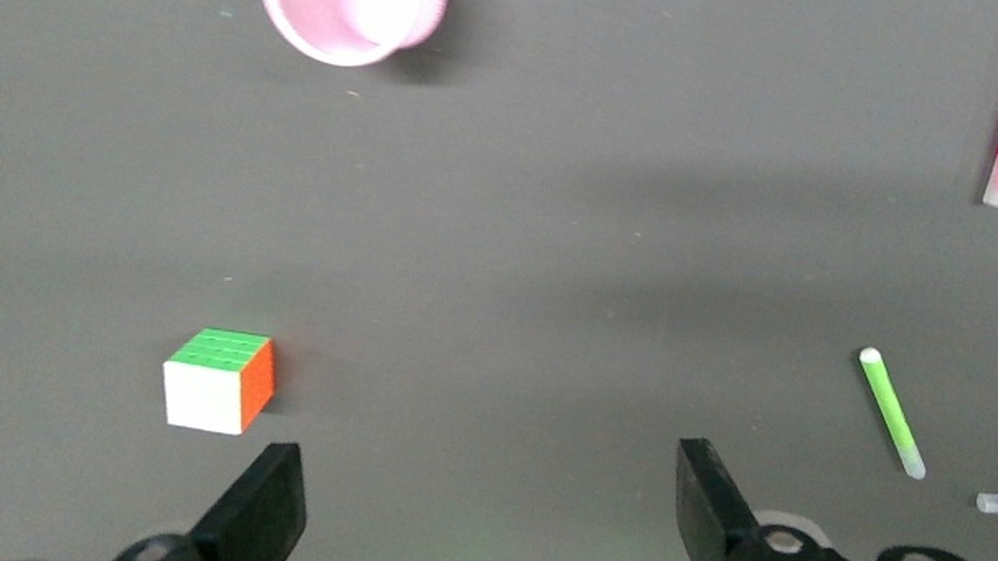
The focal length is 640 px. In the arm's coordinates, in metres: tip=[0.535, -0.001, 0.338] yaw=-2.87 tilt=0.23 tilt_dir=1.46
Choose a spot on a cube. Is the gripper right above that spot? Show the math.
Cube: at (221, 373)
Where the gripper would land: (557, 186)
Offset right in the picture ≈ -0.266 m
Offset up in the picture ≈ -0.138 m
Picture right, in the arm's axes = (cos(yaw), sin(yaw)) = (cos(-2.87), sin(-2.87)) = (-0.963, -0.268)
Picture up, in the arm's axes = (-sin(yaw), cos(yaw)) = (0.268, -0.963)
Move = offset right × picture right + offset up × picture up = -0.266 × (-0.963, -0.268) + (-0.138) × (0.268, -0.963) = (0.219, 0.204) m
Goal = tip + move = (0.535, -0.001) + (0.219, 0.204) = (0.754, 0.203) m
Length of the move = √(0.219² + 0.204²) = 0.299 m
Lined up (within 0.02 m)? 0.299 ≥ 0.02, so no
